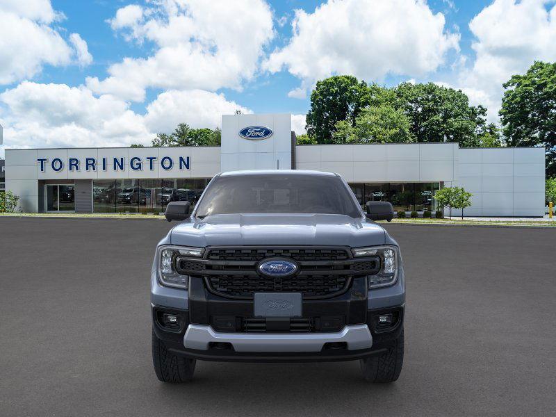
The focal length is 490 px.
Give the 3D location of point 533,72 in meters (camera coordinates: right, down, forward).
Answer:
(24.79, -13.19, 47.44)

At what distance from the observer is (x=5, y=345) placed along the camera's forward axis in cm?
500

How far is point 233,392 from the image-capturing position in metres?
3.82

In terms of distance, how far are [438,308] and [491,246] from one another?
9417 mm

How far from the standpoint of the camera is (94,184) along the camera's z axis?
4209 cm

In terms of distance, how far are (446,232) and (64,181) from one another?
34274 millimetres

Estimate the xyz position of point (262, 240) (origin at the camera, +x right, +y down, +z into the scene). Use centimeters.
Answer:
(-11, 23, 344)

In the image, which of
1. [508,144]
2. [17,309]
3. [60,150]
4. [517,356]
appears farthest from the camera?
[508,144]

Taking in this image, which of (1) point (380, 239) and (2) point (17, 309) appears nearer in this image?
(1) point (380, 239)

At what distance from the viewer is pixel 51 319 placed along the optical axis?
6020 millimetres

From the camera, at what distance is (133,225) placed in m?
25.5

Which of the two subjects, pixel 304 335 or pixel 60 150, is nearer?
pixel 304 335

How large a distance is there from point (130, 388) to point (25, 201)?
145 ft

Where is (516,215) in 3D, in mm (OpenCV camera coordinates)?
(18216, 505, 37406)

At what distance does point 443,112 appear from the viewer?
55.5 meters

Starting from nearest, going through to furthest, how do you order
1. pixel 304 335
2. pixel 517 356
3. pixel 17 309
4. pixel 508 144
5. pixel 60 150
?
1. pixel 304 335
2. pixel 517 356
3. pixel 17 309
4. pixel 60 150
5. pixel 508 144

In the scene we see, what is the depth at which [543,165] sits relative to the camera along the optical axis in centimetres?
3694

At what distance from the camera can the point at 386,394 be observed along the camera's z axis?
376 cm

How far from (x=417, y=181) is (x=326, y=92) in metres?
32.4

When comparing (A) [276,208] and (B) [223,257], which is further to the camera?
(A) [276,208]

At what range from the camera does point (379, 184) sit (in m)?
36.9

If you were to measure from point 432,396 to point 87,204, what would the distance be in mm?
42691

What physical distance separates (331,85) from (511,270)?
5816 centimetres
